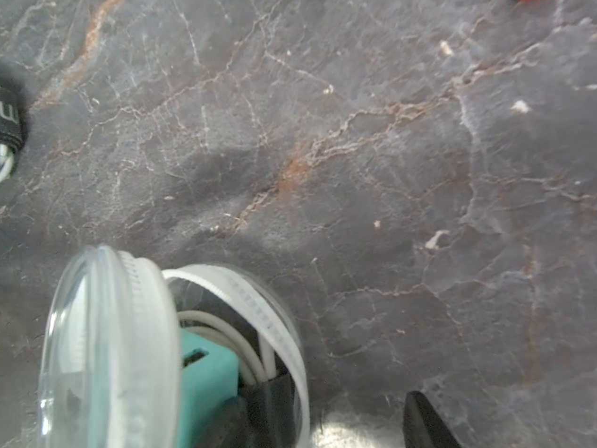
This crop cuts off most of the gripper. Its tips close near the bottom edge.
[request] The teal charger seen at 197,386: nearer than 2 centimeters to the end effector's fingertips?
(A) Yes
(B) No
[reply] B
